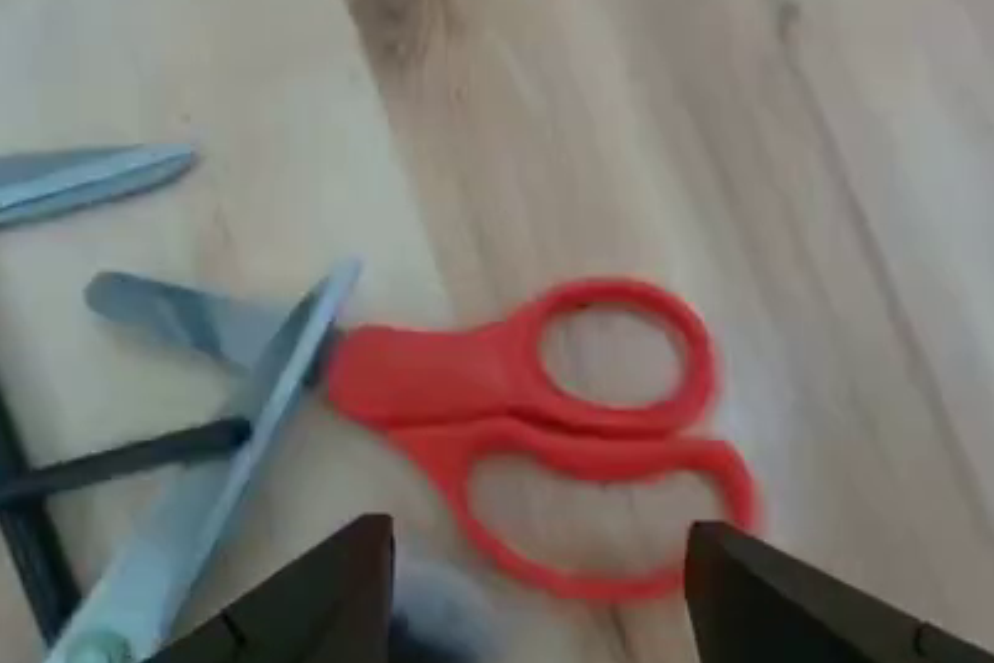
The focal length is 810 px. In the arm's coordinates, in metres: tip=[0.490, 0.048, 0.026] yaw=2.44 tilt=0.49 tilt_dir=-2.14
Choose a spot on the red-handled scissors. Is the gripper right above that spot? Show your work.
Red-handled scissors: at (542, 424)
Going straight down, the gripper lands at: (540, 543)
Error right in the picture ~ 0.001 m
Error up in the picture ~ 0.020 m
Picture right, in the arm's axes = (cos(yaw), sin(yaw)) = (cos(2.44), sin(2.44)) = (-0.764, 0.645)
Picture up, in the arm's axes = (-sin(yaw), cos(yaw)) = (-0.645, -0.764)
Move = error right * picture right + error up * picture up = 0.001 * (-0.764, 0.645) + 0.020 * (-0.645, -0.764) = (-0.014, -0.015) m
Target = tip + move = (0.490, 0.048) + (-0.014, -0.015) = (0.476, 0.033) m
Distance to move = sqrt((-0.014)**2 + (-0.015)**2) = 0.021 m
Lined up (within 0.02 m)? 0.021 >= 0.02, so no
